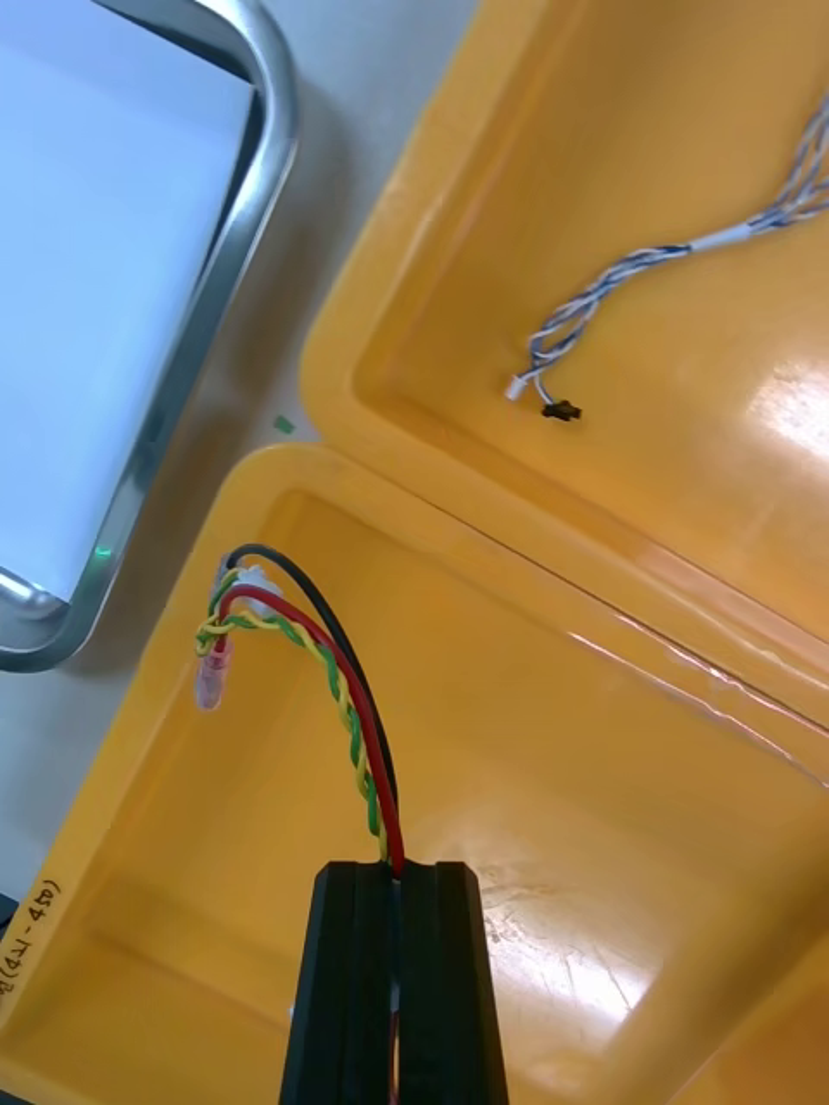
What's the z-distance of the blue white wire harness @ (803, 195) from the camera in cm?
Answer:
23 cm or so.
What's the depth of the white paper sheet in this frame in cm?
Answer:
I'd say 24 cm.
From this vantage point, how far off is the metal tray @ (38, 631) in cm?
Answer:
27 cm or so.
